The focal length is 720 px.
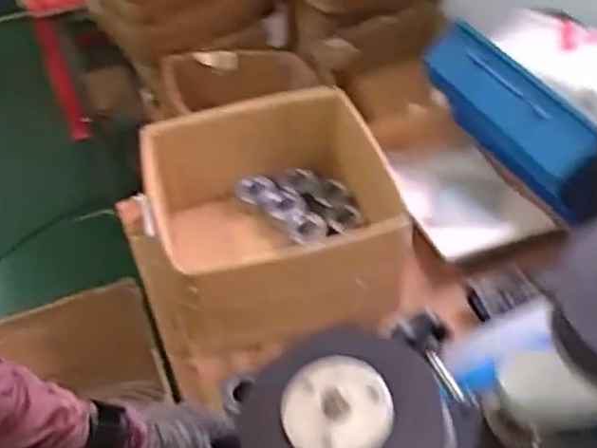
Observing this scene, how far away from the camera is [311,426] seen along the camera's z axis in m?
0.464

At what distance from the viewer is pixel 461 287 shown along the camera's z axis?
3.386 feet

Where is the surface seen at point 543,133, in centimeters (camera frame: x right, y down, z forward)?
(35.4, -13.1, 105.2)

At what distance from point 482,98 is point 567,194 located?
0.192m

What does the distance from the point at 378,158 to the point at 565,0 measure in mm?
929

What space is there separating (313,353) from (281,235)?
642 mm

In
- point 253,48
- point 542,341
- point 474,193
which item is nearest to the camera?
point 542,341

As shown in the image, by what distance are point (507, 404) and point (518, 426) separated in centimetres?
1.8

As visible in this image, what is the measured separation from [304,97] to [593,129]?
421 millimetres

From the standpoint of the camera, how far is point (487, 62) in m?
1.113

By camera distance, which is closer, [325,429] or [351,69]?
[325,429]

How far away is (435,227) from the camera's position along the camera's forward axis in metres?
1.092

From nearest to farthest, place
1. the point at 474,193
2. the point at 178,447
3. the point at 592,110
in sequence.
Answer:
the point at 178,447
the point at 592,110
the point at 474,193

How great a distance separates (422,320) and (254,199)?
1.675 feet

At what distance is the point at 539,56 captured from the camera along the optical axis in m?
1.165

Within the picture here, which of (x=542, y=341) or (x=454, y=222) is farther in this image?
(x=454, y=222)

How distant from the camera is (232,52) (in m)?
1.515

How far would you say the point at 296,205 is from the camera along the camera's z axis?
1.126 metres

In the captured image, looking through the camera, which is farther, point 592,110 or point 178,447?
point 592,110

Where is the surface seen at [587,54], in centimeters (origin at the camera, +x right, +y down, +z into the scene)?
(44.1, -25.9, 111.5)

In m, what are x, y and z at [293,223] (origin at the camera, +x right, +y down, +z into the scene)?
(-0.007, -0.001, 1.113)

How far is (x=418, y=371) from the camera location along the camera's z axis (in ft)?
1.568

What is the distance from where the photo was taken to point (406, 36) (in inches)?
58.73
